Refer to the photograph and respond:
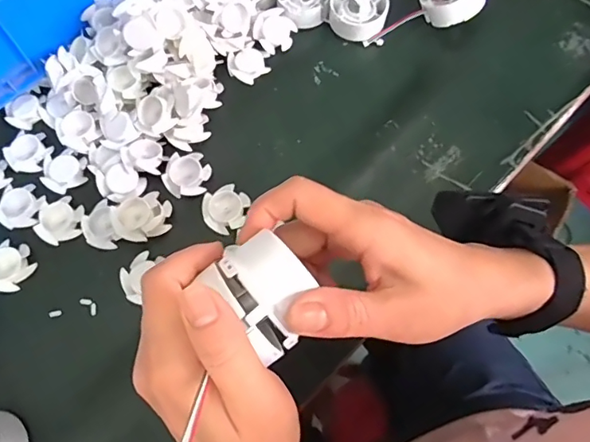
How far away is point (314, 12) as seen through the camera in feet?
1.521

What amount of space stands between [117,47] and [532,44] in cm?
39.3

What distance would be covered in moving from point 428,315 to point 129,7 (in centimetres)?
35.2

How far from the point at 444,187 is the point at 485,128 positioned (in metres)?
0.105

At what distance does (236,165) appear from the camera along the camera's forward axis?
43.4cm

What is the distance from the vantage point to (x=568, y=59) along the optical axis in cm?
46.2

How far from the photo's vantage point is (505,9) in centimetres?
48.4

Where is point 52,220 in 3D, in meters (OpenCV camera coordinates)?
(-0.211, -0.002, 0.411)

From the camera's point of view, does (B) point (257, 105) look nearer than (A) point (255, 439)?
No

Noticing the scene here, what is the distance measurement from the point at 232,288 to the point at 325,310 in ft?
0.138

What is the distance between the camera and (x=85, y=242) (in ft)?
1.330

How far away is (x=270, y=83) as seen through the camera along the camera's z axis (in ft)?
1.500

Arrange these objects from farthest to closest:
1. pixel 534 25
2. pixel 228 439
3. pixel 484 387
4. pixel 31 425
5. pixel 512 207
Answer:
pixel 484 387 > pixel 534 25 > pixel 31 425 > pixel 512 207 > pixel 228 439

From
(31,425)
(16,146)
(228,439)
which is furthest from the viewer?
(16,146)

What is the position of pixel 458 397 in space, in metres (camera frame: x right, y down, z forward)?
(0.166, 0.178, 0.533)

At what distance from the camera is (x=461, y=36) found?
49.0 centimetres

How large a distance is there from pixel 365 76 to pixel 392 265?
0.286 metres

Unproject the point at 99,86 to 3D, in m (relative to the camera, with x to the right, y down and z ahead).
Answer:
(-0.172, -0.119, 0.408)

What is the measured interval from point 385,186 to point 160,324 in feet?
0.864

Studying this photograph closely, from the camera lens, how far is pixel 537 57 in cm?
47.2

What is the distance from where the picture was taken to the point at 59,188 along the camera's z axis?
1.382ft

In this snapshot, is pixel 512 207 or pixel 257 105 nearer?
pixel 512 207

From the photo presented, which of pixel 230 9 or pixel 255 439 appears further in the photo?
pixel 230 9
